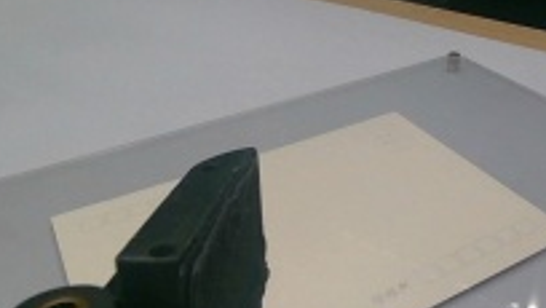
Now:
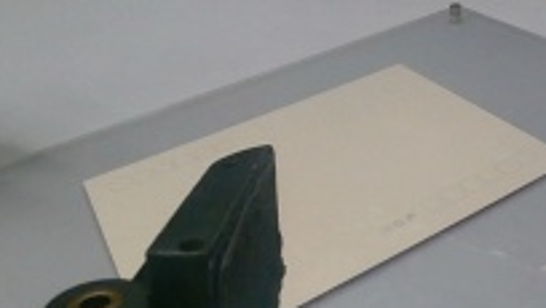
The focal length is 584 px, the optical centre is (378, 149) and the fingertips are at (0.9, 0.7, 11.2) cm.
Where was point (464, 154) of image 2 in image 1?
[461, 217]
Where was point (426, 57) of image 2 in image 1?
[423, 107]
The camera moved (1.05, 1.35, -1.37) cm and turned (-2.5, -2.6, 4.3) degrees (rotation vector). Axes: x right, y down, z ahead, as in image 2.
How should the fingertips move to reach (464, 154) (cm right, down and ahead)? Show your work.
In image 1: (461, 217)
Lens distortion: small
Without the rotation = (461, 217) rotated by (2.5, 2.6, -4.3) degrees = (492, 184)
Shift in y = 184 - 154 = 30 px
Pixels from centre = 184 - 149 = 35 px
Depth = (focal length × move down - pixels from centre × move ahead) / shift = (584 × 1.35 - 35 × (-1.37)) / 30 = (788.4 - (-47.95)) / 30 = 836.35 / 30 = 27.9 cm
Right of the camera = (x - centre x) × depth / focal length = (464 - 378) × 27.9 / 584 = 4.1 cm
Down from the camera = (y - centre y) × depth / focal length = (154 - 149) × 27.9 / 584 = 0.2 cm
From the fingertips = (right, down, depth) - fingertips = (4.1, 0.2, 27.9) - (0.9, 0.7, 11.2) = (3.2, -0.5, 16.7) cm
Between the fingers? no
